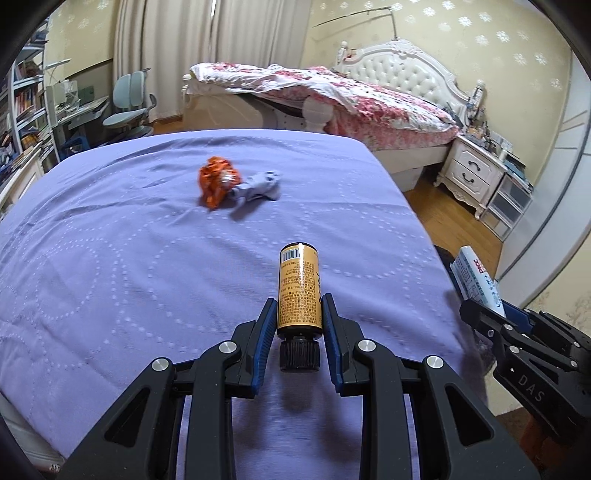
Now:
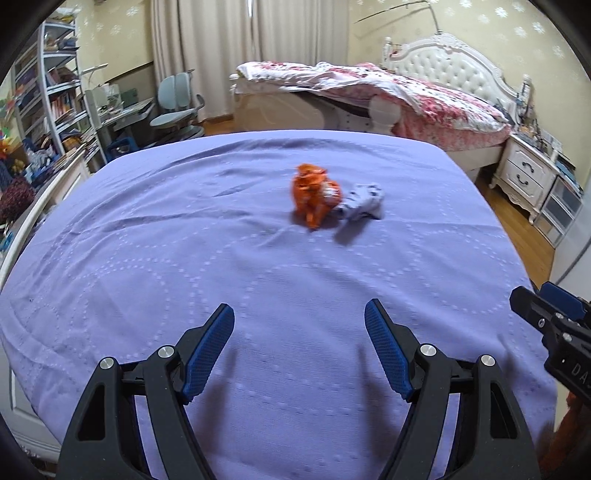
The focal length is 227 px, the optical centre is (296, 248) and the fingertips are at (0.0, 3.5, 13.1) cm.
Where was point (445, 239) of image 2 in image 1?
[338, 215]
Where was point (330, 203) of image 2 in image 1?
[227, 187]
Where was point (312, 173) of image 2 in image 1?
[215, 163]
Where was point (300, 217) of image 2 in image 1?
[204, 200]
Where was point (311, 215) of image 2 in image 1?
[210, 197]
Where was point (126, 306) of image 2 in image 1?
[68, 277]
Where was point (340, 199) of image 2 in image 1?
[236, 183]
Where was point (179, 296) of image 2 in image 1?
[106, 265]
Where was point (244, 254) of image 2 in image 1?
[157, 231]
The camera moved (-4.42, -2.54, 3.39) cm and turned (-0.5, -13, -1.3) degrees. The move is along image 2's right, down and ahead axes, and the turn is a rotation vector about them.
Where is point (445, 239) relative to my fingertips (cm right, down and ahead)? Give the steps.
Match in image 1: (338, 215)
Lens distortion: too large to triangulate
Estimated depth ~ 17.4 cm
Right of the camera ~ 13.5 cm
Down from the camera ~ -0.8 cm
Offset = (right, down, depth) - fingertips = (13.5, -0.8, 17.4) - (0.0, 3.5, 13.1) = (13.5, -4.3, 4.3) cm
Would closing now pinch that exact spot? no
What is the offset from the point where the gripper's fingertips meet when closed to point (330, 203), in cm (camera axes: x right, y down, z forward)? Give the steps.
Match in image 1: (227, 187)
Lens distortion: too large to triangulate
Estimated depth ~ 18.2 cm
Right of the camera = (x - centre x) * depth / focal length = (330 - 296) * 18.2 / 227 = 2.7 cm
Down from the camera = (y - centre y) * depth / focal length = (203 - 248) * 18.2 / 227 = -3.6 cm
Offset = (right, down, depth) - fingertips = (2.7, -3.6, 18.2) - (0.0, 3.5, 13.1) = (2.7, -7.1, 5.1) cm
Would closing now pinch that exact spot? no
